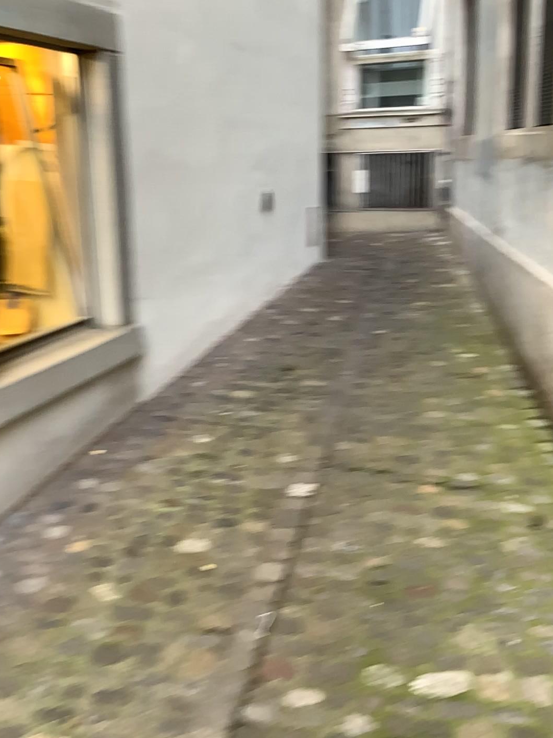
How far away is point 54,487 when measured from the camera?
3046 millimetres

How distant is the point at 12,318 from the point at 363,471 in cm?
162

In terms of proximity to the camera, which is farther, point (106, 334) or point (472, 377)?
point (472, 377)

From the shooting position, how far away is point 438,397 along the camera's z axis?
12.8 feet

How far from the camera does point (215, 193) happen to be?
4767 millimetres

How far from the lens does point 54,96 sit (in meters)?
3.35

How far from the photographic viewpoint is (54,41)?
122 inches

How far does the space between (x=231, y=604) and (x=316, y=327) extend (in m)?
2.70

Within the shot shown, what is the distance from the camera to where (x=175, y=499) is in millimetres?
2981

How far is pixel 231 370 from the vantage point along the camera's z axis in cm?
423

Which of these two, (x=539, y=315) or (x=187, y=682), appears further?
(x=539, y=315)

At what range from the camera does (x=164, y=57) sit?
402 cm

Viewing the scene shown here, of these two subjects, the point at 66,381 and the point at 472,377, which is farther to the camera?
the point at 472,377

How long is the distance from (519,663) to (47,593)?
1.30 metres

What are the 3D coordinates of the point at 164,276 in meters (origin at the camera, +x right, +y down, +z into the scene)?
(-0.57, -0.47, 4.20)

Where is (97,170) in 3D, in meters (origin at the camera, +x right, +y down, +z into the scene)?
(-0.77, -0.86, 3.55)

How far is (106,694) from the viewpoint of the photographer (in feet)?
6.80

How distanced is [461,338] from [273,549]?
7.82ft

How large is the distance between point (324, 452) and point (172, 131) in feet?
6.22

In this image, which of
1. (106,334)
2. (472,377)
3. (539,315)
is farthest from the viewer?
(472,377)

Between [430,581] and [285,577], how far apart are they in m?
0.42

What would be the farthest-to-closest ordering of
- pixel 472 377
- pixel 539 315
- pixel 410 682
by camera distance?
1. pixel 472 377
2. pixel 539 315
3. pixel 410 682

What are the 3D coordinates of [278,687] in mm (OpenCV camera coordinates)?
(2, 774, 2101)
